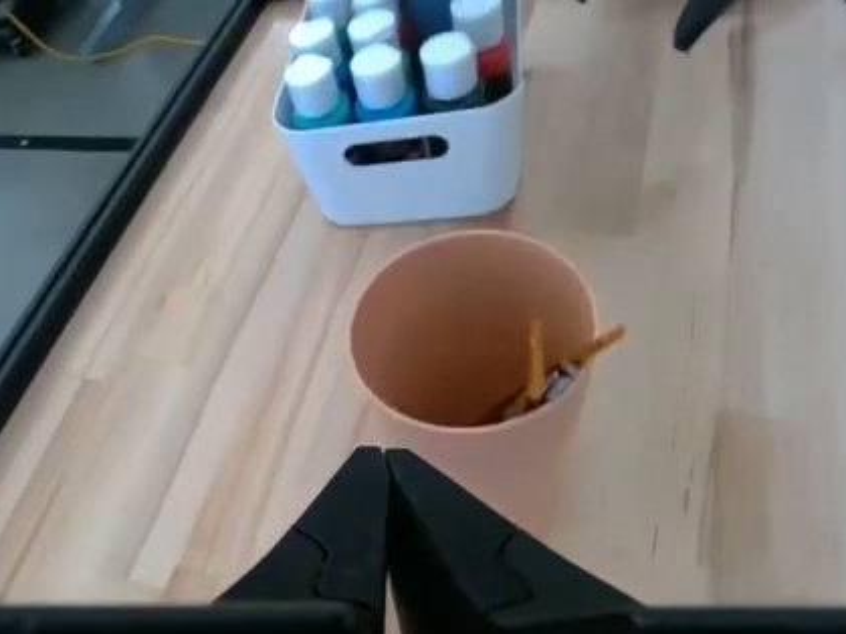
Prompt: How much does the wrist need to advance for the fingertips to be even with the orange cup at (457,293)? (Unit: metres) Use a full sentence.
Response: The approach depth from the fingertips to the orange cup at (457,293) is about 0.132 metres.

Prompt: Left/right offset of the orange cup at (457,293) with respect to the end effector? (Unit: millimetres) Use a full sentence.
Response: The left-right offset of the orange cup at (457,293) with respect to the end effector is 36 millimetres right.

